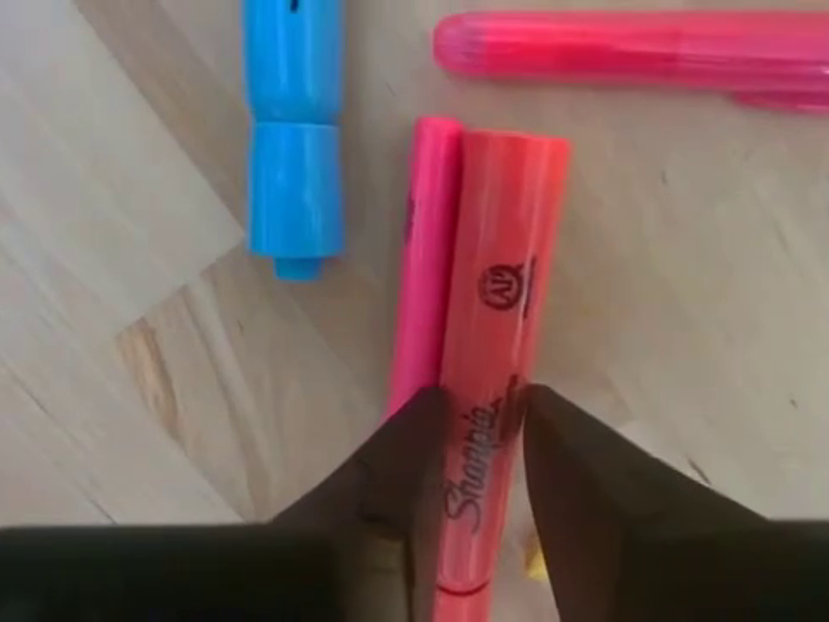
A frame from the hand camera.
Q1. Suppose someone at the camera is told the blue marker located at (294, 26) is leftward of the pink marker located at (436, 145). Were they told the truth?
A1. yes

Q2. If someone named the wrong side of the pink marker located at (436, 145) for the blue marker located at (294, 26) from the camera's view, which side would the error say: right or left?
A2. right

